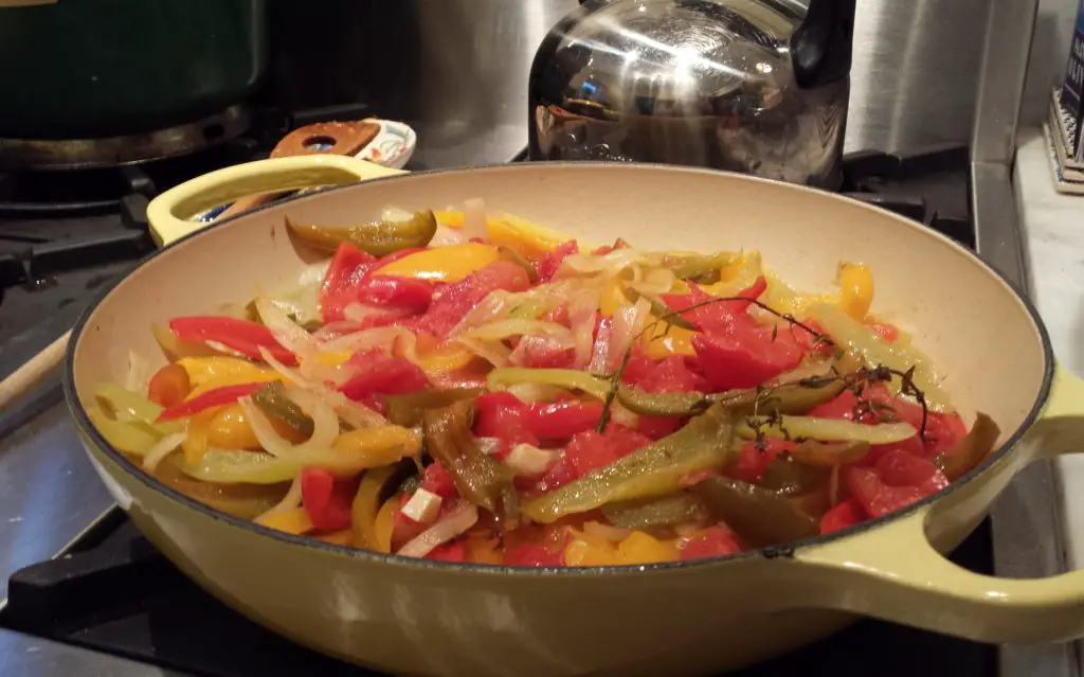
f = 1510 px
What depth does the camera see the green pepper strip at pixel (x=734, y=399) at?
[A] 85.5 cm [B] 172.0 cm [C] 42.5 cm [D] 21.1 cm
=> [C] 42.5 cm
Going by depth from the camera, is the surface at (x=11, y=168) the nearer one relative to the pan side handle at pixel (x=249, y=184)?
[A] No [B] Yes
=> [A] No
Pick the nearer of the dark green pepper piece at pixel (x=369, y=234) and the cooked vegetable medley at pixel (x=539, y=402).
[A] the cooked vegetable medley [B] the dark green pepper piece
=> [A] the cooked vegetable medley
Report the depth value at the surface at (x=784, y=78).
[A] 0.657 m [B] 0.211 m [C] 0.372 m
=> [A] 0.657 m
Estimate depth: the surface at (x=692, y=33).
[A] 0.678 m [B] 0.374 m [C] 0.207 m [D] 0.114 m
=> [A] 0.678 m
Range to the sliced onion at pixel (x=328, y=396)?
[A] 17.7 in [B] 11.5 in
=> [A] 17.7 in
